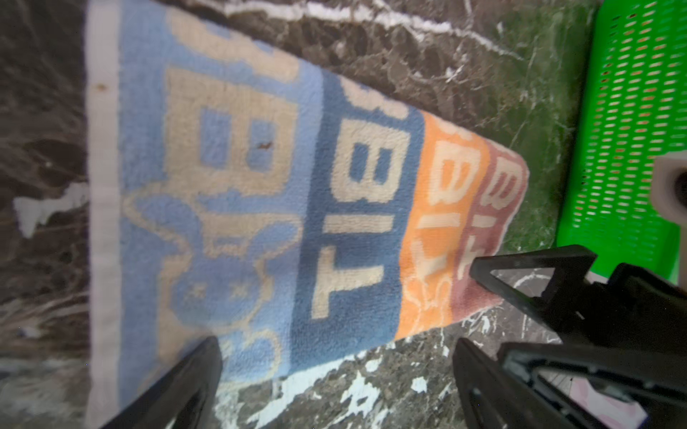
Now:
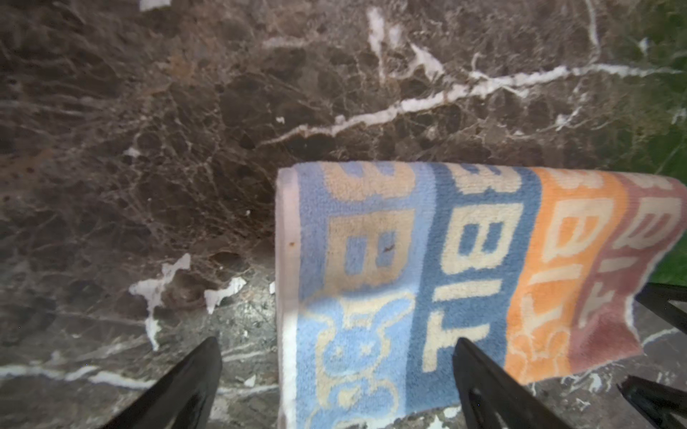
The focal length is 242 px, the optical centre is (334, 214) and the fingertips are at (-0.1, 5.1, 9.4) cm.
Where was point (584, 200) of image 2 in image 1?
[459, 145]
